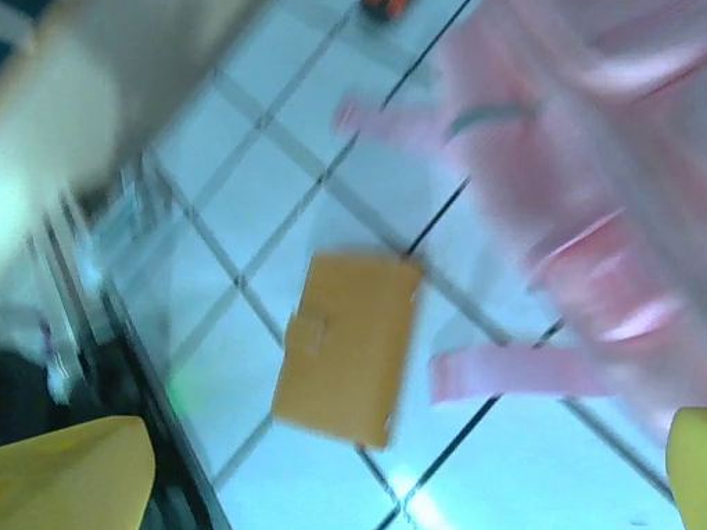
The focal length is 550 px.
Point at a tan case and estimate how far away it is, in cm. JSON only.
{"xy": [348, 346], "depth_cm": 31.2}
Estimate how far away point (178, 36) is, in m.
0.565
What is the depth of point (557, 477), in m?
0.252
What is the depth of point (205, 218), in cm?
45.3
